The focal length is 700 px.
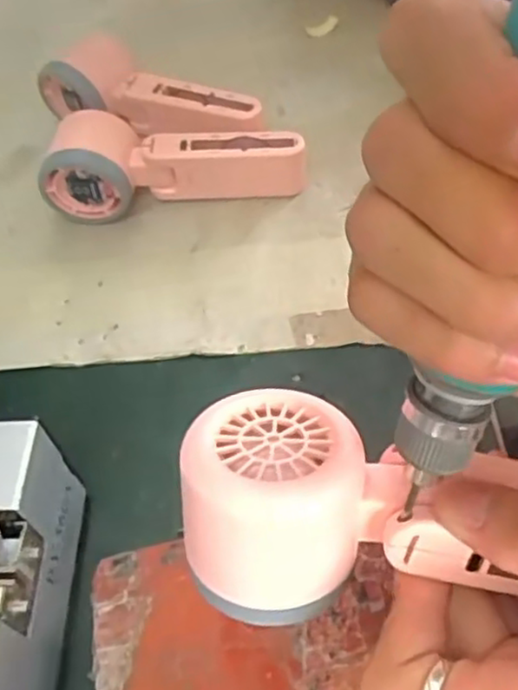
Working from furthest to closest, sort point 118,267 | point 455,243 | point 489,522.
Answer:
point 118,267 → point 489,522 → point 455,243

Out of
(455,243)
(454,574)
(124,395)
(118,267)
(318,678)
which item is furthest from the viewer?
(118,267)

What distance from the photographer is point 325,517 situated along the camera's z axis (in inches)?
8.34

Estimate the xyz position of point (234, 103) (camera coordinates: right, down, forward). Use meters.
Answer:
(-0.017, -0.165, 0.466)

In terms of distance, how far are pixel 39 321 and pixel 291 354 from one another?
157 millimetres

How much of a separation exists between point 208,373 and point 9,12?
479 millimetres

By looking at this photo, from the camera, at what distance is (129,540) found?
1.155 ft

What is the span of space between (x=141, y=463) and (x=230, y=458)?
0.165 meters

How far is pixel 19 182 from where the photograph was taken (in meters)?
0.506

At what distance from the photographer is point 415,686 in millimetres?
194

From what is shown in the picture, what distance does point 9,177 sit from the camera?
0.515 metres

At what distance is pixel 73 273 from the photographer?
1.467ft

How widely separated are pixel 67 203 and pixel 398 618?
1.139 feet

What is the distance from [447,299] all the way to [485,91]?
4.3 cm

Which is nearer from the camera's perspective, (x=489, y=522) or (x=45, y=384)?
(x=489, y=522)

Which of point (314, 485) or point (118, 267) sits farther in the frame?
point (118, 267)

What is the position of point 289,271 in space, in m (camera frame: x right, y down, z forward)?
(0.019, -0.046, 0.430)

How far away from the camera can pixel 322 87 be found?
523 mm

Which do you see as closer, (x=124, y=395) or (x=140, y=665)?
(x=140, y=665)

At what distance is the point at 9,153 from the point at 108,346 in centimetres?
21.8

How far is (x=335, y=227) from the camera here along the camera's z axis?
45.0cm

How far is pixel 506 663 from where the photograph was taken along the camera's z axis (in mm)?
196

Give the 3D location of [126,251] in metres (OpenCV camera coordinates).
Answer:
(-0.088, -0.062, 0.458)
